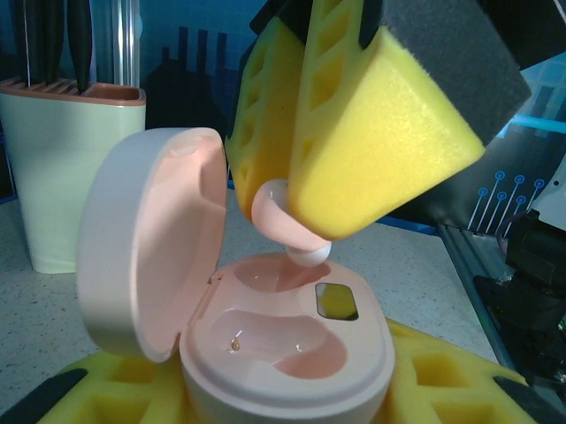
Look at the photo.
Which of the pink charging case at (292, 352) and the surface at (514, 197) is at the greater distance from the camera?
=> The surface at (514, 197)
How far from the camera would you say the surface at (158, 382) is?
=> 2.4 inches
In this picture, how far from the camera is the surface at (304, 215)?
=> 2.8 inches
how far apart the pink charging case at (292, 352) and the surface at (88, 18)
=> 17.3 inches
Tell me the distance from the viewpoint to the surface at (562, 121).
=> 24.4 inches
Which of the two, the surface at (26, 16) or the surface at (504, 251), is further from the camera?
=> The surface at (504, 251)
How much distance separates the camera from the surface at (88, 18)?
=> 14.5 inches
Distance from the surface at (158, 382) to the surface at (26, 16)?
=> 16.8 inches
